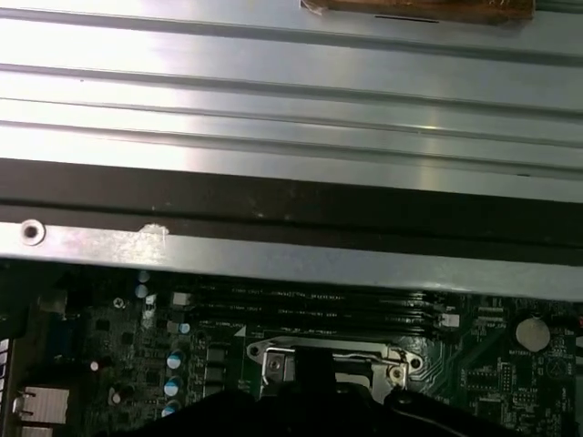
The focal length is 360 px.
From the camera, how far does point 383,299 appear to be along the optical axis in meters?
0.21

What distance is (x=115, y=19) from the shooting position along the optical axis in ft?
0.81

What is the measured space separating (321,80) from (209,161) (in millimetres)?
93

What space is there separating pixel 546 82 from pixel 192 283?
0.886ft

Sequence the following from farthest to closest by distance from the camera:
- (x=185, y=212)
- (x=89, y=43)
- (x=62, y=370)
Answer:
(x=89, y=43) → (x=62, y=370) → (x=185, y=212)

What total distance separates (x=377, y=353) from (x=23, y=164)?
0.635 feet

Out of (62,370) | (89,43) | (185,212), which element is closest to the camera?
(185,212)

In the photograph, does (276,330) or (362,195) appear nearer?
(362,195)

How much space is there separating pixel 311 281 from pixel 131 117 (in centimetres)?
22.5

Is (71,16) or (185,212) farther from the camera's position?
(71,16)

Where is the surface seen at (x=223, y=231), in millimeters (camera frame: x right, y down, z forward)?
(-12, 2, 67)

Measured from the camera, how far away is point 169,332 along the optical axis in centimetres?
21.0

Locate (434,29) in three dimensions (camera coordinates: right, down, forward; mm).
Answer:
(101, -134, 248)

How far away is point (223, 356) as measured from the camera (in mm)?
205

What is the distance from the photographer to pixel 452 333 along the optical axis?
200 millimetres

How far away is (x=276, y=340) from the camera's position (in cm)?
21.0

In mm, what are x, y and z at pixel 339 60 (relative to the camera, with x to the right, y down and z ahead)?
(34, -111, 246)

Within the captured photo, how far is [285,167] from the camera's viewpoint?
0.799 ft

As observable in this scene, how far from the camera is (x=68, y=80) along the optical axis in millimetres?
245

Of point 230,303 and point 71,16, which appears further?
point 71,16

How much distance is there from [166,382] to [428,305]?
0.16 meters

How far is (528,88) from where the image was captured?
0.810 feet

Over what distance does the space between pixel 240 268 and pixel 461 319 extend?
191 millimetres
